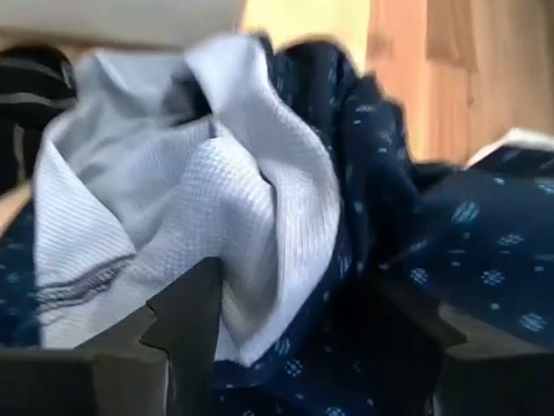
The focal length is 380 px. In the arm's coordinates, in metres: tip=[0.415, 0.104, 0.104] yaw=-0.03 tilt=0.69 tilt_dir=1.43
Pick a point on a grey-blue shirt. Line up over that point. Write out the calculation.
Grey-blue shirt: pixel (204, 202)
Going straight down, the gripper lands at: (277, 272)
Gap right in the image ≈ -0.022 m
Gap up in the image ≈ 0.018 m
Image right, in the arm's axes = (cos(yaw), sin(yaw)) = (cos(-0.03), sin(-0.03)) = (1.000, -0.030)
Image up, in the arm's axes = (-sin(yaw), cos(yaw)) = (0.030, 1.000)
Move = gap right × image right + gap up × image up = -0.022 × (1.000, -0.030) + 0.018 × (0.030, 1.000) = (-0.021, 0.019) m
New position = tip + move = (0.415, 0.104) + (-0.021, 0.019) = (0.394, 0.123) m
Length of the move = √((-0.021)² + 0.019²) = 0.028 m
Lined up to begin with (within 0.02 m)? 0.028 ≥ 0.02, so no
